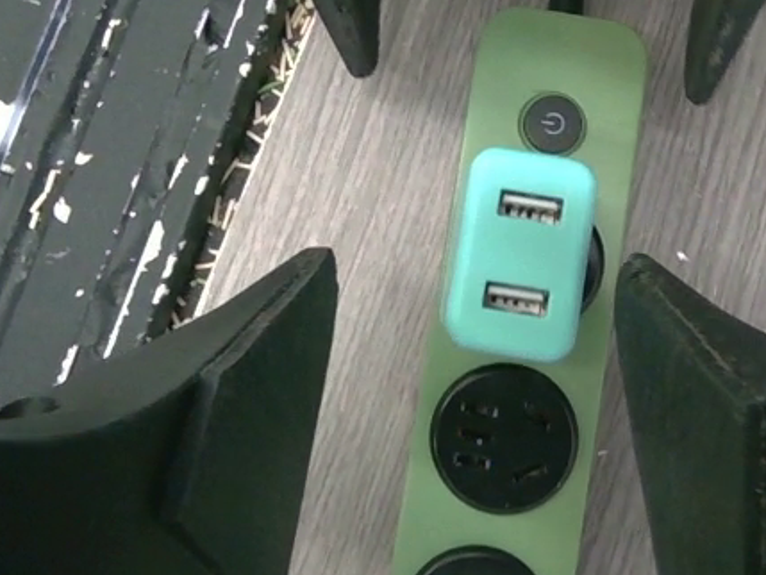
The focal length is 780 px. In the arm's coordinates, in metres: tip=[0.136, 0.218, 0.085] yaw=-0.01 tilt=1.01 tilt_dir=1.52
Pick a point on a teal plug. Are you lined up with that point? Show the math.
Teal plug: pixel (513, 308)
Going straight down, the gripper lands at: (469, 269)
Offset right in the picture ≈ 0.008 m
Offset up in the picture ≈ -0.007 m
Picture right, in the arm's axes = (cos(yaw), sin(yaw)) = (cos(-0.01), sin(-0.01)) = (1.000, -0.010)
Picture up, in the arm's axes = (-sin(yaw), cos(yaw)) = (0.010, 1.000)
Move = offset right × picture right + offset up × picture up = 0.008 × (1.000, -0.010) + (-0.007) × (0.010, 1.000) = (0.008, -0.007) m
New position = tip + move = (0.136, 0.218) + (0.008, -0.007) = (0.144, 0.211) m
Length of the move = √(0.008² + (-0.007)²) = 0.011 m
Lined up (within 0.02 m)? 0.011 < 0.02, so yes
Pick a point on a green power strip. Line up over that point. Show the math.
Green power strip: pixel (559, 63)
Going straight down, the gripper lands at: (469, 269)
Offset right in the picture ≈ 0.025 m
Offset up in the picture ≈ 0.054 m
Picture right, in the arm's axes = (cos(yaw), sin(yaw)) = (cos(-0.01), sin(-0.01)) = (1.000, -0.010)
Picture up, in the arm's axes = (-sin(yaw), cos(yaw)) = (0.010, 1.000)
Move = offset right × picture right + offset up × picture up = 0.025 × (1.000, -0.010) + 0.054 × (0.010, 1.000) = (0.026, 0.054) m
New position = tip + move = (0.136, 0.218) + (0.026, 0.054) = (0.162, 0.272) m
Length of the move = √(0.026² + 0.054²) = 0.060 m
Lined up before moving (within 0.02 m)? 0.060 ≥ 0.02, so no
